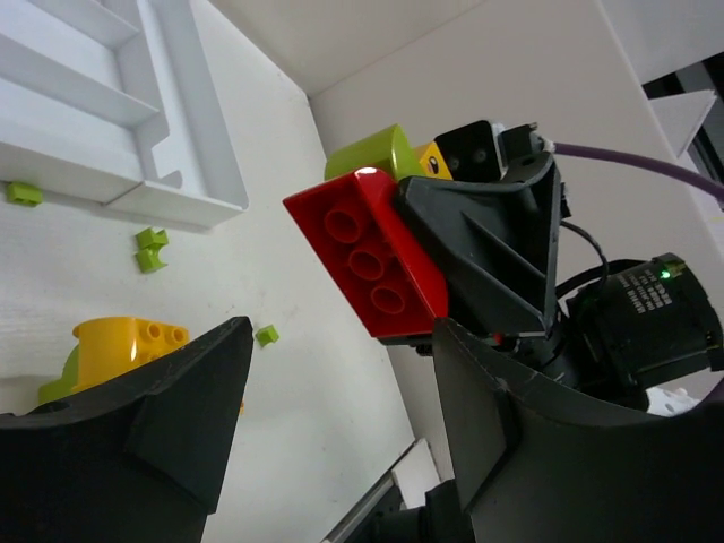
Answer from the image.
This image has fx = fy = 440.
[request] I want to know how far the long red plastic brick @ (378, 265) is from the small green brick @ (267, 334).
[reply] About 31 cm
